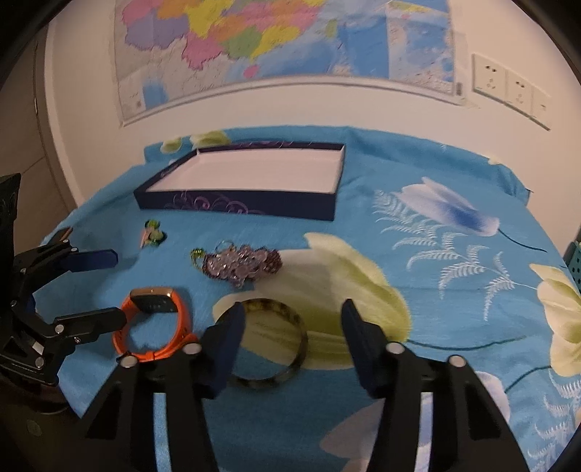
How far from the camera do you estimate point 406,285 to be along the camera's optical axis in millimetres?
152

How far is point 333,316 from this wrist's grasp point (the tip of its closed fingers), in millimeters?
30

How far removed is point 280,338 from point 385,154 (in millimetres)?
384

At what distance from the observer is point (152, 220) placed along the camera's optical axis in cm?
24.3

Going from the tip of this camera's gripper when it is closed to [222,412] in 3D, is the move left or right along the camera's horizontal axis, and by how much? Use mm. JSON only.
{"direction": "left", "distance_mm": 40}

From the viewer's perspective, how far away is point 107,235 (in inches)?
9.47

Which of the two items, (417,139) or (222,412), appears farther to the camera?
(417,139)

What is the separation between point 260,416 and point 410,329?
0.11 meters

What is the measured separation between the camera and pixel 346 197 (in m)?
0.26

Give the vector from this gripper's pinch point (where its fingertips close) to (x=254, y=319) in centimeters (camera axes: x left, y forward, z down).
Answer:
(2.7, 1.6, 1.0)

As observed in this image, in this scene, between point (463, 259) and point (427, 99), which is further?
point (427, 99)

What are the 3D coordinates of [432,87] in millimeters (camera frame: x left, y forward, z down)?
(-265, 270, -308)

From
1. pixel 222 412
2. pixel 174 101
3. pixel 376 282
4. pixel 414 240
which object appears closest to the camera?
pixel 222 412

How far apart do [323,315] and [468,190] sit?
12.98 inches

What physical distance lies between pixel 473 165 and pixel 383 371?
472mm

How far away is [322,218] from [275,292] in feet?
0.32

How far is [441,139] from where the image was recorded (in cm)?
33.0

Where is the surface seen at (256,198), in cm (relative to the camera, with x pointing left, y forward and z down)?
(3.8, 22.7, -5.5)

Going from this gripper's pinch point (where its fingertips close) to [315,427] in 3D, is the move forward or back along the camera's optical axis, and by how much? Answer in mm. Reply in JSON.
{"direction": "back", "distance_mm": 41}

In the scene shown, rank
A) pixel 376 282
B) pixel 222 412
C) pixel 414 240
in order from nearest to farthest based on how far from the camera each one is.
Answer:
pixel 222 412, pixel 376 282, pixel 414 240

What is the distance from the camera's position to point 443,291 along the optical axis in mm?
142

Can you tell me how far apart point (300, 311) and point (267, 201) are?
12.6 cm

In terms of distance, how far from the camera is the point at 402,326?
12.7cm

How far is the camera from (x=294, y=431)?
0.09m

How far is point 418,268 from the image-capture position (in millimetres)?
165

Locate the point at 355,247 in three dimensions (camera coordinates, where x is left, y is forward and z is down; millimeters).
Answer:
(-56, 191, -3)

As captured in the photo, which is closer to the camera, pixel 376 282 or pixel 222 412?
pixel 222 412
